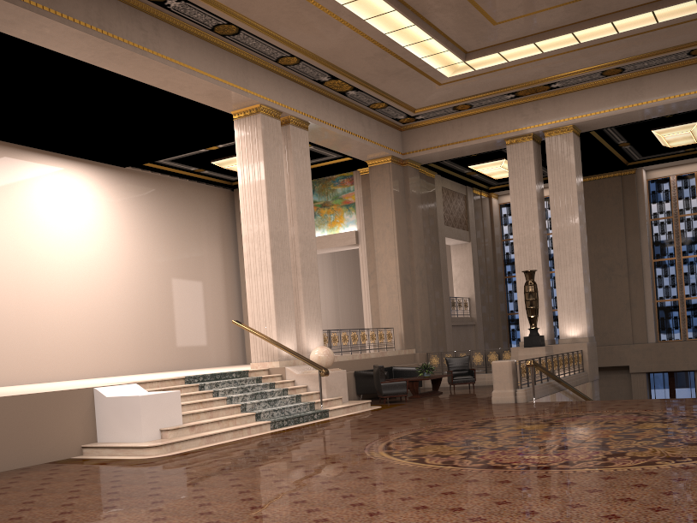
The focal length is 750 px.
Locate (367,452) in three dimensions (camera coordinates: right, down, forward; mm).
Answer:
(231, 2306, 8939)

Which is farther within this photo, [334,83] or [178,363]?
[178,363]

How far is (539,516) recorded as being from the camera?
5.09 meters

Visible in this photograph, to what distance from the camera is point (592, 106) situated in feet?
61.2

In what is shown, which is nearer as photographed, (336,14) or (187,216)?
(336,14)

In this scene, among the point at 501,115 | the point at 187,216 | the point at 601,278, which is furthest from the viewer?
the point at 601,278

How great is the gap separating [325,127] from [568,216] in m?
6.39

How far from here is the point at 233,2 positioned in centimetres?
1354

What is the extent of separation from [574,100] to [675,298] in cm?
900

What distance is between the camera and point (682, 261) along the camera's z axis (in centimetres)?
2427

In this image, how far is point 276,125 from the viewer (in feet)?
53.6

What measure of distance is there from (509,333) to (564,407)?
14.7 meters

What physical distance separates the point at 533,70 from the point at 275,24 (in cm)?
651

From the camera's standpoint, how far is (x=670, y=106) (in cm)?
1802

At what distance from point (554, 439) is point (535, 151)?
12142 mm

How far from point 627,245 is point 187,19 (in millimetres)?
16439

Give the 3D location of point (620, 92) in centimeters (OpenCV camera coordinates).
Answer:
(647, -398, 1835)

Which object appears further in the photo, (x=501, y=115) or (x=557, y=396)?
(x=501, y=115)

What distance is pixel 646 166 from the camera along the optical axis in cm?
2444

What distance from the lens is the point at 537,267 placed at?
19249 mm

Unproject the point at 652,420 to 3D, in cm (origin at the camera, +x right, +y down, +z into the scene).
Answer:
(409, 214, 990)

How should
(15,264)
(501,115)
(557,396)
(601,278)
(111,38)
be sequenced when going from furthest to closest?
(601,278) > (501,115) > (15,264) > (557,396) > (111,38)

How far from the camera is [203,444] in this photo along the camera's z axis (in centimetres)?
1090
